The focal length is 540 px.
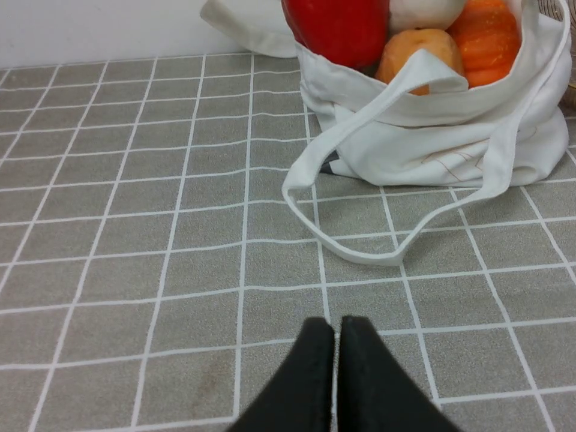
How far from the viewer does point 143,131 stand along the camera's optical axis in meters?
0.456

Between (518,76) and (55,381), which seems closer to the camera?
(55,381)

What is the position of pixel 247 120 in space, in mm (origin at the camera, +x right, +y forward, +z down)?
(-34, 458, -80)

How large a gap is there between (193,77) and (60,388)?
0.333 m

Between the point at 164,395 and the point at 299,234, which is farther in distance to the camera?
the point at 299,234

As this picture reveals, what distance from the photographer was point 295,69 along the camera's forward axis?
52.4cm

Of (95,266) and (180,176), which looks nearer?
(95,266)

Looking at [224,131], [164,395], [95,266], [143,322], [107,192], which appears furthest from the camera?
[224,131]

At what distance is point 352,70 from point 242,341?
19.3 cm

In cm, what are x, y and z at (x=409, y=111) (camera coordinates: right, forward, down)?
(8.1, 35.6, -7.0)

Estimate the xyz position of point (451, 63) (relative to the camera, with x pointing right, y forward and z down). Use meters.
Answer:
(0.106, 0.349, -0.100)

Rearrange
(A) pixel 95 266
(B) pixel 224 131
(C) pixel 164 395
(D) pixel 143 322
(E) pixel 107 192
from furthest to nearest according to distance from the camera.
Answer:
(B) pixel 224 131 → (E) pixel 107 192 → (A) pixel 95 266 → (D) pixel 143 322 → (C) pixel 164 395

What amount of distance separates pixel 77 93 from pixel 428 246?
0.358 metres

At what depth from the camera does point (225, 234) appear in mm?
352

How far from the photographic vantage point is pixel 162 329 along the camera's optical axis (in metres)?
0.297

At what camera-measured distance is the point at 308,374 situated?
0.291ft

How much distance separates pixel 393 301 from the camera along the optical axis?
11.75 inches

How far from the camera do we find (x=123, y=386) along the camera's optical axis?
0.891 feet

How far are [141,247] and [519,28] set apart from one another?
29.9cm

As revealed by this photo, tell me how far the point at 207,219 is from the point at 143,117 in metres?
0.155

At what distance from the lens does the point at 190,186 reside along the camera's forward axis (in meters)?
0.394

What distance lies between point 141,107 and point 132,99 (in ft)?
0.062

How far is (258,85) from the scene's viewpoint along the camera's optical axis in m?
0.504
